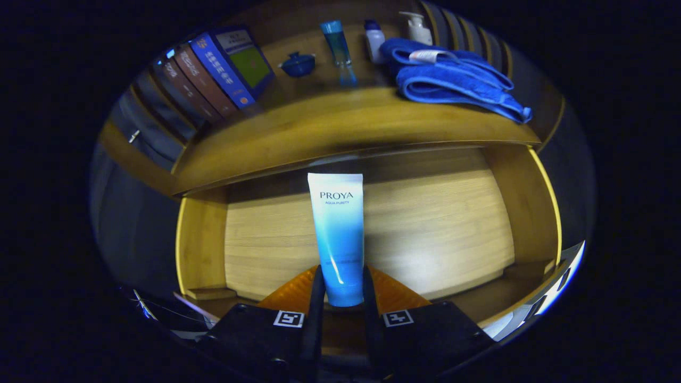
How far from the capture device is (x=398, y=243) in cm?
21.0

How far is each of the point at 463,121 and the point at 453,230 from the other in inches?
6.37

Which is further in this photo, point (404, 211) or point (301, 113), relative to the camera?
point (404, 211)

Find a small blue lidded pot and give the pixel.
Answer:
(298,64)

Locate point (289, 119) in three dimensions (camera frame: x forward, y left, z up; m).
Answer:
(0.174, 0.064, 0.104)

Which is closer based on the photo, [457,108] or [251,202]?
[457,108]

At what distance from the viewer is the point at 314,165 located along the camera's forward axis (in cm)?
14.5

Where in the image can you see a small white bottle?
(374,38)

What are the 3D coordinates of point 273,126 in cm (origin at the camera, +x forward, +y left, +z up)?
(17.5, 8.3, 9.7)

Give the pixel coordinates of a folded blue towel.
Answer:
(458, 80)

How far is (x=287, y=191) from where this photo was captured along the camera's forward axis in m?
0.269

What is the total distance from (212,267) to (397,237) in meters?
0.297

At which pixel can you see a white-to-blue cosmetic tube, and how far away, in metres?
(338,234), 0.127 metres

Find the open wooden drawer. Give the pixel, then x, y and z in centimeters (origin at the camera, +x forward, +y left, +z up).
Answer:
[441,223], at (20.9, -13.3, -3.9)

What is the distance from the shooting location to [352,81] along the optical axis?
19.7cm

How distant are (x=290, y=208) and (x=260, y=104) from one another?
204 millimetres

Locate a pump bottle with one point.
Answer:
(419, 29)

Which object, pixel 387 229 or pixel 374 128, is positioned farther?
pixel 387 229

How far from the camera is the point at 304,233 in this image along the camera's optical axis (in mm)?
238

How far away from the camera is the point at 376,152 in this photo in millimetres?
134

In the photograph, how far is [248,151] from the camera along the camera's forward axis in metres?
0.164

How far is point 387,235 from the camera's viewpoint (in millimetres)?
216

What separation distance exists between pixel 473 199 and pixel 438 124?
6.14 inches
